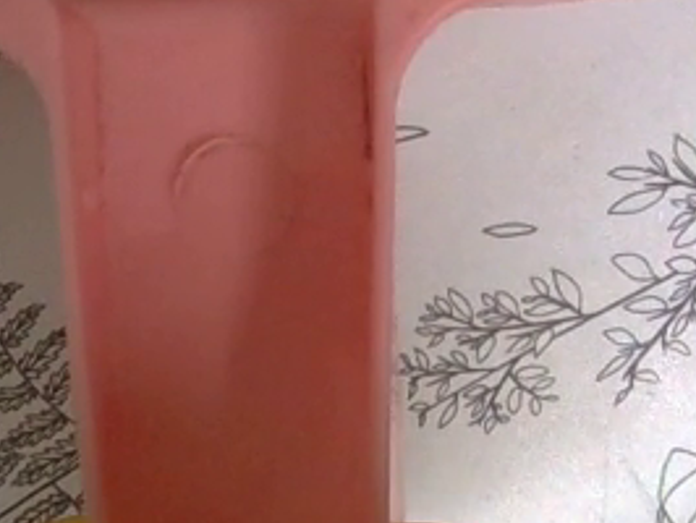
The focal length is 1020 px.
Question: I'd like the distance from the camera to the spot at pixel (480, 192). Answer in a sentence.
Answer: The camera is separated from the spot at pixel (480, 192) by 11.8 cm.

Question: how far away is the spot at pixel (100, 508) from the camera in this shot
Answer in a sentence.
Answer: The estimated depth of the spot at pixel (100, 508) from the camera is 7.6 cm.

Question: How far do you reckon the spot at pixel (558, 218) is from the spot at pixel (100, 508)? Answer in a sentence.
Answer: The real-world distance between the spot at pixel (558, 218) and the spot at pixel (100, 508) is approximately 6.5 cm.

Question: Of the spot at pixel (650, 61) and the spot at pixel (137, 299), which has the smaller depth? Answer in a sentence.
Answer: Comparing the spot at pixel (650, 61) with the spot at pixel (137, 299), the nearer to the camera is the spot at pixel (137, 299).

